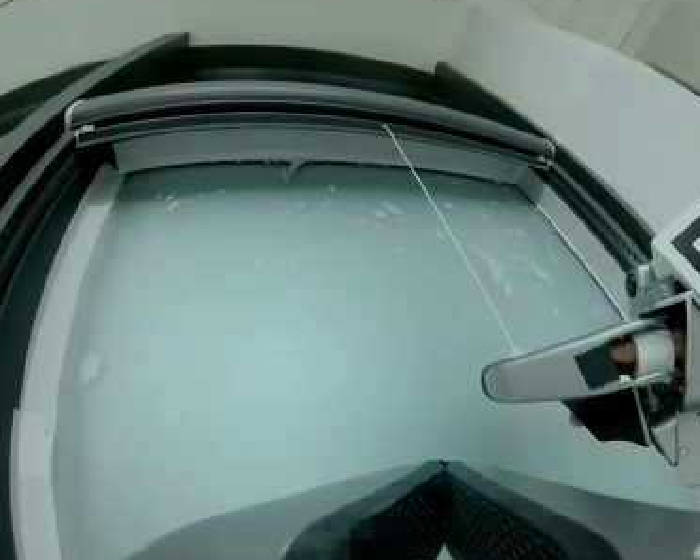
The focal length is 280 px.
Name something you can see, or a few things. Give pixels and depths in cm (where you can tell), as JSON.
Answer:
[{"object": "thin pull cord", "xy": [449, 229]}, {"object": "dark top bar", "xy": [305, 114], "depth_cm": 46.5}, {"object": "frosted window pane", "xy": [246, 322]}]

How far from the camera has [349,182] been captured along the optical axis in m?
0.504

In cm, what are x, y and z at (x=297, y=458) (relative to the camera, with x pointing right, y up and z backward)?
(-5.0, -14.4, -21.5)

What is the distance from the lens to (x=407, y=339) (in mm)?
303

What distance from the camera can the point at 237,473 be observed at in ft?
0.668

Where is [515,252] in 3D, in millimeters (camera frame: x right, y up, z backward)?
(283, 57, -445)

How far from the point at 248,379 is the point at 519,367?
0.231 m

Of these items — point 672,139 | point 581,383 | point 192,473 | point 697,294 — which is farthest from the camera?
point 672,139

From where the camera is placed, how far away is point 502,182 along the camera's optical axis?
2.112 feet

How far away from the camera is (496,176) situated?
2.075 ft

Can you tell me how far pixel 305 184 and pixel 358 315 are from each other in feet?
0.881

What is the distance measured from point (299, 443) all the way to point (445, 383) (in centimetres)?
15.3

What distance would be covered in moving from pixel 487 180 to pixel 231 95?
1.802 feet

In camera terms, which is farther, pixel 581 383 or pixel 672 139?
pixel 672 139

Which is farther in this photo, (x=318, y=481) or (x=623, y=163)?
(x=623, y=163)

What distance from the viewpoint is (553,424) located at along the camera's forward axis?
23.6 cm

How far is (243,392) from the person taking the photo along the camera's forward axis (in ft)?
0.825

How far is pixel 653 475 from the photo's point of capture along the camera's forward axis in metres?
0.175
